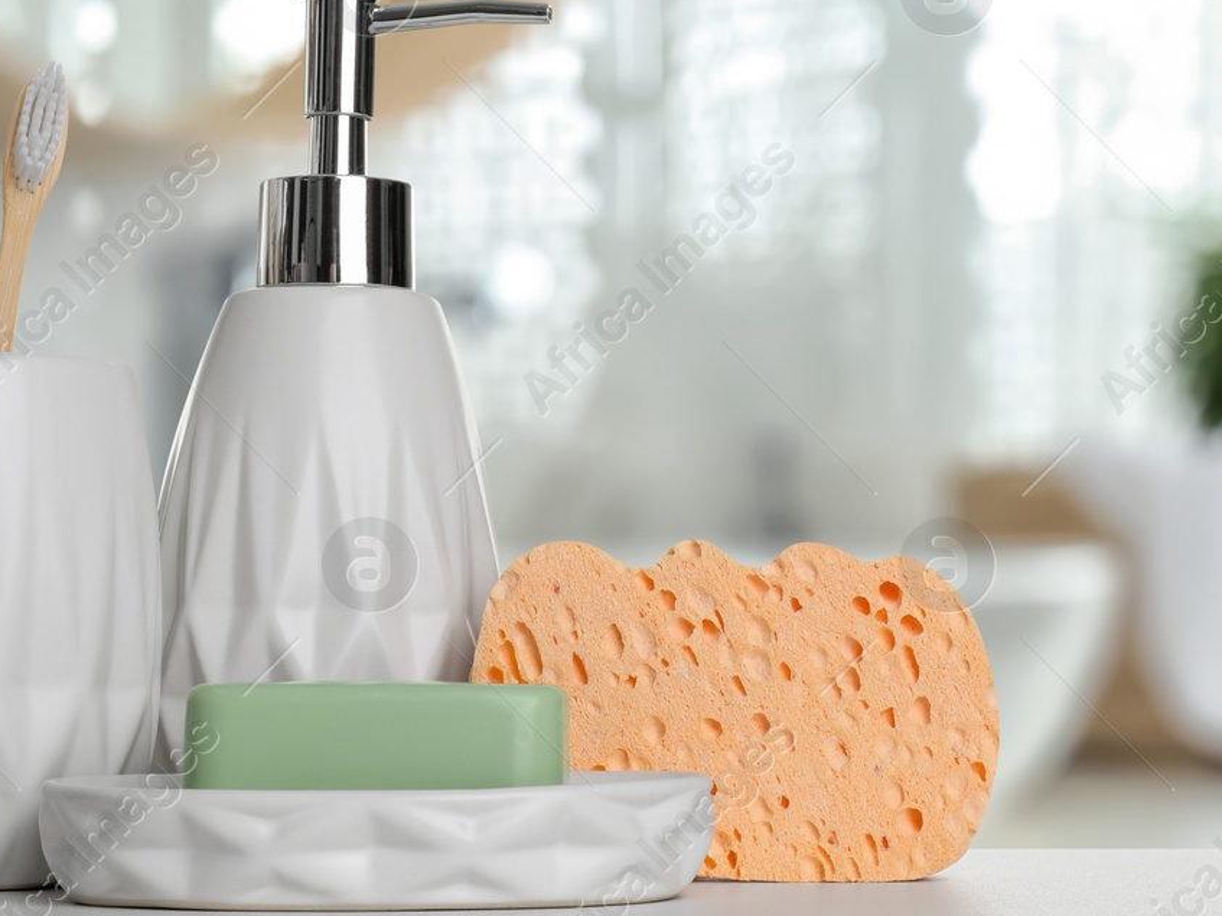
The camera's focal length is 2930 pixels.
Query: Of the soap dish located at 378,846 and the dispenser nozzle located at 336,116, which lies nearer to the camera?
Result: The soap dish is nearer.
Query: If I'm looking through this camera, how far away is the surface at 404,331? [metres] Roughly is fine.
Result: I'd say 0.63 m.
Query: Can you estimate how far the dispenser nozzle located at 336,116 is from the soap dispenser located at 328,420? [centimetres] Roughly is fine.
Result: It comes to 7 cm.
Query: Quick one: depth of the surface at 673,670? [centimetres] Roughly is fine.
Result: Depth: 60 cm.
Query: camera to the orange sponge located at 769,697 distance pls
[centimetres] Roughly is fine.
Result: 60 cm.
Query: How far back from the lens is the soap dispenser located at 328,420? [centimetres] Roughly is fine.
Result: It's about 61 cm away.
